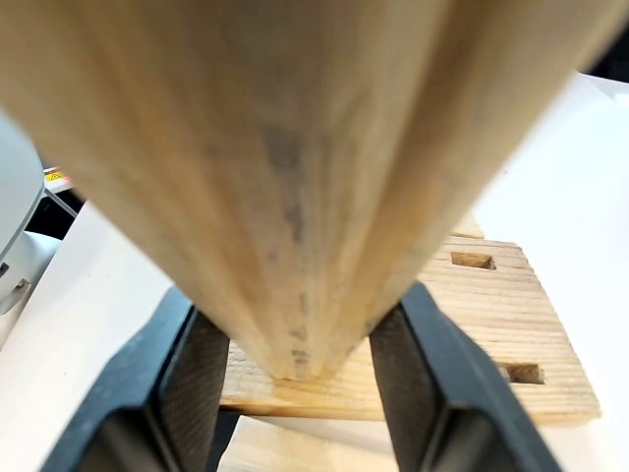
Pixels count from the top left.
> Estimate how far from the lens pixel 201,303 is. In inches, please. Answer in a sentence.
Seen from the camera, pixel 201,303 lies at a depth of 2.6 inches.
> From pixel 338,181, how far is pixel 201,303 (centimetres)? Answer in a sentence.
From pixel 338,181 to pixel 201,303 it is 4.3 centimetres.
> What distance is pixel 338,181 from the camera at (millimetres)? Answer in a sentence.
From the viewpoint of this photo, pixel 338,181 is 42 millimetres away.
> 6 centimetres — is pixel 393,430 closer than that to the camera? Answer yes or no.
no
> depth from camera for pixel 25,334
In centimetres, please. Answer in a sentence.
The camera is separated from pixel 25,334 by 18.0 centimetres.
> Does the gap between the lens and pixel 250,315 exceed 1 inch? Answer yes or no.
yes
